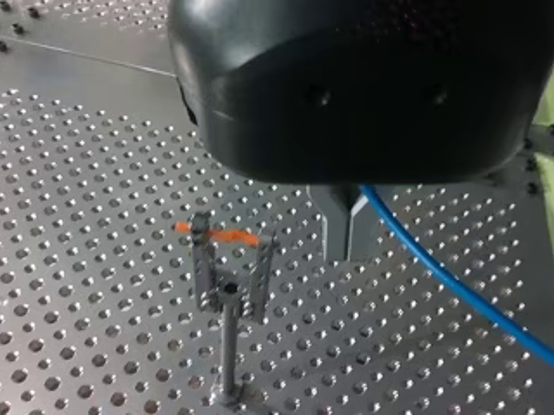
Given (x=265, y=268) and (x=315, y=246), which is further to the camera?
(x=315, y=246)

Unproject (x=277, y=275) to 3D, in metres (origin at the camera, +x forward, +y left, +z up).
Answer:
(0.376, -0.001, -0.049)

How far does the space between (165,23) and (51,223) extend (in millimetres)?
269

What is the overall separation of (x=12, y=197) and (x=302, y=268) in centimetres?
21.9

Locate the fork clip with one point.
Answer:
[229,275]

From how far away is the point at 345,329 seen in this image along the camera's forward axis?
35.3 centimetres

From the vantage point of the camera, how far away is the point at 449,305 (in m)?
0.373

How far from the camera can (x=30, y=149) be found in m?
0.432

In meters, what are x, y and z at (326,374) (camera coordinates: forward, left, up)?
(0.331, -0.031, -0.107)

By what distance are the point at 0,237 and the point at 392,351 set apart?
0.919ft

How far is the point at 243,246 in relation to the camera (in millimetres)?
390

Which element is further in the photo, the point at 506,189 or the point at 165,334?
the point at 506,189

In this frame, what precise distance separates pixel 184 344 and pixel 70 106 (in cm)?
24.9

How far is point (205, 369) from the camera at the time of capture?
32.8 centimetres

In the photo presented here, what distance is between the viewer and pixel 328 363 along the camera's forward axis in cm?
33.6

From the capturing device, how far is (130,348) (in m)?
0.333

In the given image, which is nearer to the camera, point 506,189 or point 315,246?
point 315,246

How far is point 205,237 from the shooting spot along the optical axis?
20.1 cm
